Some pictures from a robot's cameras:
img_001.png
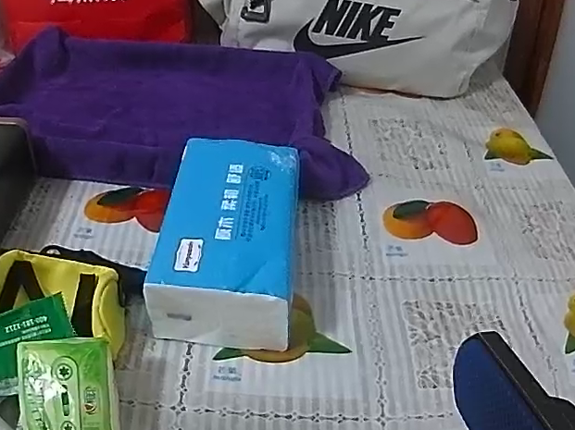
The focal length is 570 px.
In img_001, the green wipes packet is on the left.
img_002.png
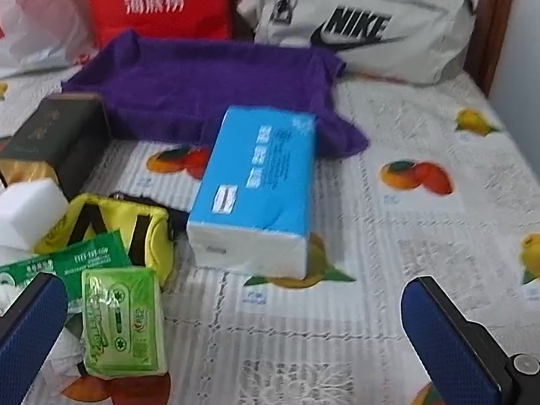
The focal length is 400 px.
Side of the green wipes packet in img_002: left.
